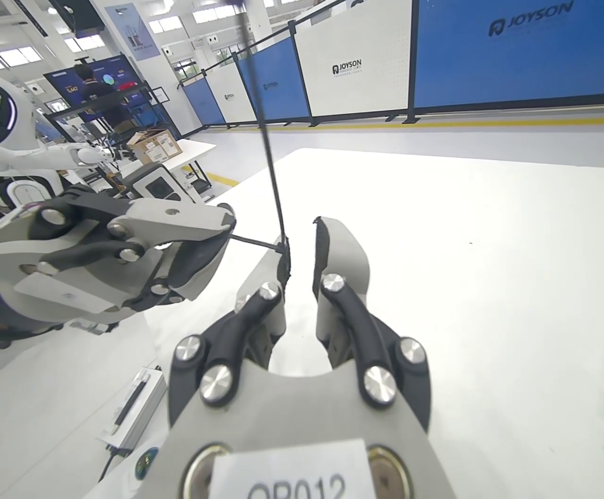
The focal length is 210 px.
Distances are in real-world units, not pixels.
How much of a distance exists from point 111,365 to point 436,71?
9.088 feet

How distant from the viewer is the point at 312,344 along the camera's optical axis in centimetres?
23.5

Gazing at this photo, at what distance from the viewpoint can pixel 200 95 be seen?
3.71 m

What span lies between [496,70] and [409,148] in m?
0.71

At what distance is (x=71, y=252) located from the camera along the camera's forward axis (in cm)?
9.9

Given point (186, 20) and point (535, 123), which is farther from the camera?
point (186, 20)

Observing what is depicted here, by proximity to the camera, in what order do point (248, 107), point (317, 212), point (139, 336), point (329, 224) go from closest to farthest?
point (329, 224), point (317, 212), point (139, 336), point (248, 107)

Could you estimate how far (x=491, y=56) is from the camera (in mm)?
1426

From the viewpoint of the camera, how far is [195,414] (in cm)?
5.2

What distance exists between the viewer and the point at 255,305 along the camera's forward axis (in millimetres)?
78

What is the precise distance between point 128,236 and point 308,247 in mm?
255

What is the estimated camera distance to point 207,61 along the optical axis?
12.682 ft

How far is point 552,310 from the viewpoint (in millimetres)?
198

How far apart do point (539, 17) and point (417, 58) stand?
68.8cm

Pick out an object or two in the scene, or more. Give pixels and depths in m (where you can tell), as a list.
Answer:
- counter (473, 213): 0.304 m
- zip tie (265, 141)

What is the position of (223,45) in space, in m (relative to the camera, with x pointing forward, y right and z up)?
(3.889, -1.723, 3.477)

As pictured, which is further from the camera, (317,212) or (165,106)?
(165,106)

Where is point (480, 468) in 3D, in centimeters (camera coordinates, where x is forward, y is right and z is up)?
(14.2, 11.1, -16.0)
